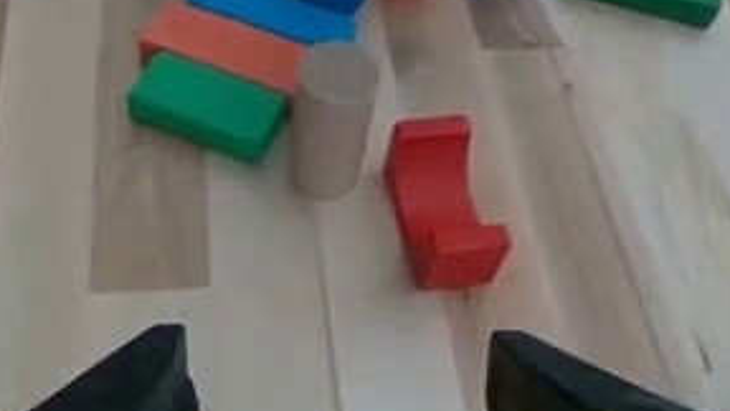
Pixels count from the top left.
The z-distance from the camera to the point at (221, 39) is 35.9 centimetres.
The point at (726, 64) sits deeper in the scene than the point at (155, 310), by 10.7 centimetres.
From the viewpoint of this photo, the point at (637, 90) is 39.2 centimetres away.
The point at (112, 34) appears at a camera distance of 37.3 centimetres.
